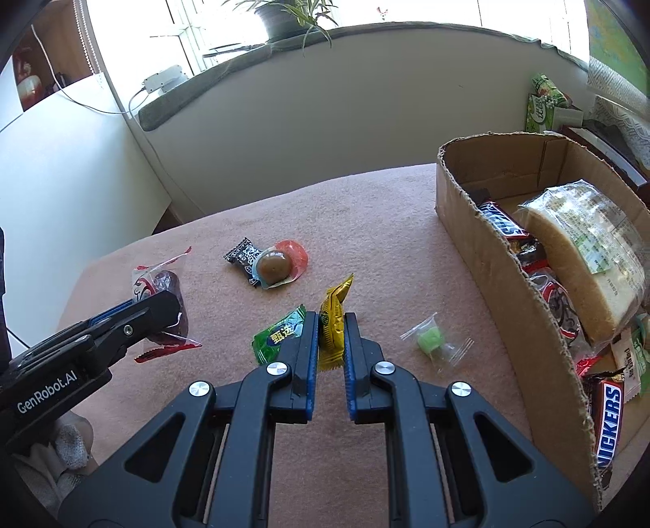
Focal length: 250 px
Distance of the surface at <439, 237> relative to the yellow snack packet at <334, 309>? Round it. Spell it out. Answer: eleven centimetres
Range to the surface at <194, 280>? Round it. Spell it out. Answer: twenty-one centimetres
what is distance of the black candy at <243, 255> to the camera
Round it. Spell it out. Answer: twenty centimetres
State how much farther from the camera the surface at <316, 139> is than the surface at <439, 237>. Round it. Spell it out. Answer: forty-one centimetres
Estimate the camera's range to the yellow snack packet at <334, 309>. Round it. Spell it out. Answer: eleven centimetres
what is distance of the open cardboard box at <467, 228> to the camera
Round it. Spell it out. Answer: twelve centimetres
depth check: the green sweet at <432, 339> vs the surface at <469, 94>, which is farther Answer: the surface at <469, 94>
